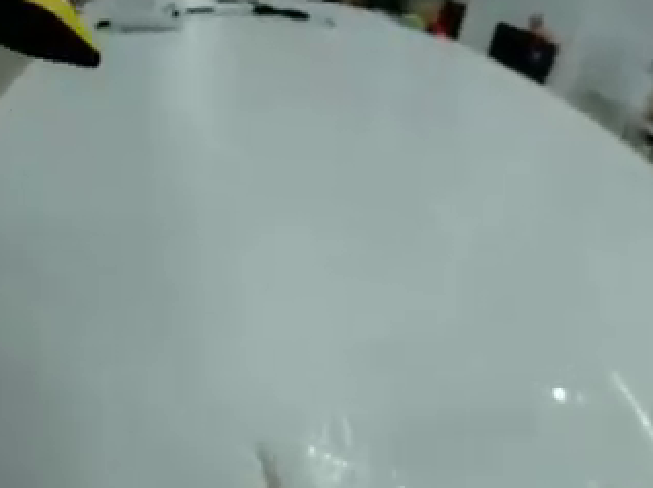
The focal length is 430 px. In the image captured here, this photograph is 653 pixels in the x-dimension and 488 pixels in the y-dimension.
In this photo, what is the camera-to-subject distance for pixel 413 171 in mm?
358

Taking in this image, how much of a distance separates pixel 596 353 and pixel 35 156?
408mm

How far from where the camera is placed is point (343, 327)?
7.92 inches

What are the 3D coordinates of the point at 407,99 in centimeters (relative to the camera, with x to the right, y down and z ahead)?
(10.6, -19.2, 54.3)

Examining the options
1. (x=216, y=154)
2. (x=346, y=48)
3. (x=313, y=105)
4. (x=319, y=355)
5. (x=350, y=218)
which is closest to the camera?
(x=319, y=355)

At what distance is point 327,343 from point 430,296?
0.239 feet

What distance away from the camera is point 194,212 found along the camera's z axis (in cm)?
24.7

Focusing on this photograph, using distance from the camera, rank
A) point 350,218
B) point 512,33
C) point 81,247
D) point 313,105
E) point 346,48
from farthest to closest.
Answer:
1. point 512,33
2. point 346,48
3. point 313,105
4. point 350,218
5. point 81,247

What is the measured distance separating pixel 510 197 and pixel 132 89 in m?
0.384

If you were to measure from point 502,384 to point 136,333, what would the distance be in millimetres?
171

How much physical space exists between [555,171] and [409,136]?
209 mm

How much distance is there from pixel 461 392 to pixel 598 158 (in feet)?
2.134

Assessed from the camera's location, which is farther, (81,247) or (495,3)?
(495,3)

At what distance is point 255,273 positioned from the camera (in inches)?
8.54

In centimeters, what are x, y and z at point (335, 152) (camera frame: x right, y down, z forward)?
(0.8, -7.5, 35.2)

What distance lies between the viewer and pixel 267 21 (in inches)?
33.72

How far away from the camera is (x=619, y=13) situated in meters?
1.958

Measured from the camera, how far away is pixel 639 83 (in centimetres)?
193.3

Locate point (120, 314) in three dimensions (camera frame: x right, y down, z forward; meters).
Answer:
(-0.092, 0.030, 0.176)

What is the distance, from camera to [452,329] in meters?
0.216

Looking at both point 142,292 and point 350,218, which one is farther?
point 350,218

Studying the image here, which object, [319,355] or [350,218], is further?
[350,218]

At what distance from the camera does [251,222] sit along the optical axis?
0.250 metres
